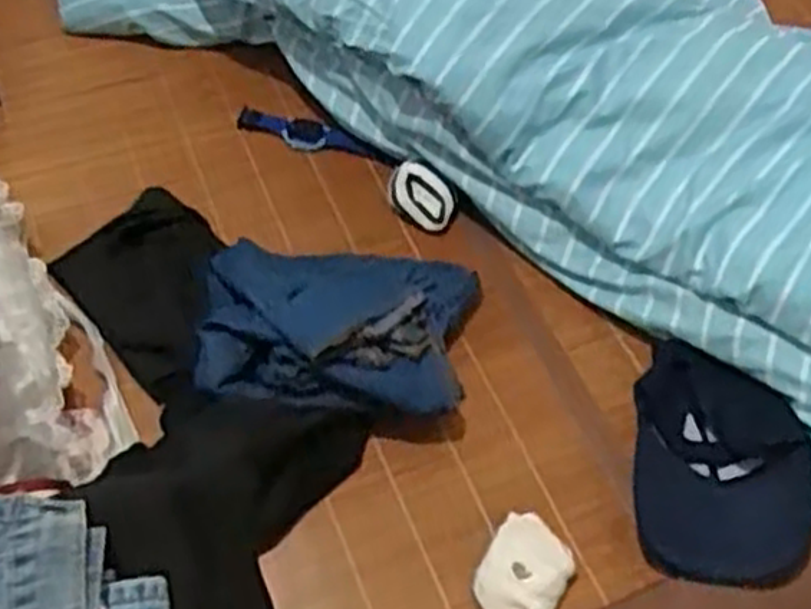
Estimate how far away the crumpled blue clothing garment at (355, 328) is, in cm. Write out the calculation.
Endpoints: (206, 276), (477, 305)
Physical size ~ 27.3 cm
Size in the image = sqrt((477 - 206)**2 + (305 - 276)**2) = 273 px
Focal length ~ 980 px
Distance = focal length * physical size / size in the image = 980 * 27.3 / 273 = 98.0 cm
